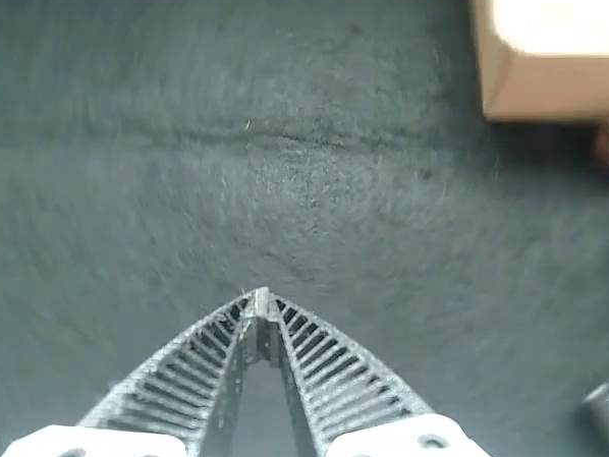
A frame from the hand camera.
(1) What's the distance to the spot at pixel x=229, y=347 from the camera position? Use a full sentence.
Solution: Seen from the camera, the spot at pixel x=229, y=347 lies at a depth of 10.7 centimetres.
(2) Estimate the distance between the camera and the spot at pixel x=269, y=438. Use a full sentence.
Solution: The spot at pixel x=269, y=438 is at a depth of 15.6 centimetres.
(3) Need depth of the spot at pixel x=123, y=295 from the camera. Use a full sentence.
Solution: The distance from the camera to the spot at pixel x=123, y=295 comes out to 17.8 centimetres.
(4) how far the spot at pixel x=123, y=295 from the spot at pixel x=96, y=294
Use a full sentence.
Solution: The spot at pixel x=123, y=295 and the spot at pixel x=96, y=294 are 1.1 centimetres apart.
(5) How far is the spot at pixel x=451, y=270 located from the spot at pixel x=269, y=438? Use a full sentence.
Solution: Measured in 3D, the distance from the spot at pixel x=451, y=270 to the spot at pixel x=269, y=438 is 8.8 centimetres.
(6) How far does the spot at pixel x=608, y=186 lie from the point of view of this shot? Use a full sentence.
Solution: In camera coordinates, the spot at pixel x=608, y=186 has a depth of 18.1 centimetres.
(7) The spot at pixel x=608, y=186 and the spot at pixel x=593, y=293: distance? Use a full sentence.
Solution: Measured point to point, the spot at pixel x=608, y=186 and the spot at pixel x=593, y=293 are 4.5 centimetres apart.
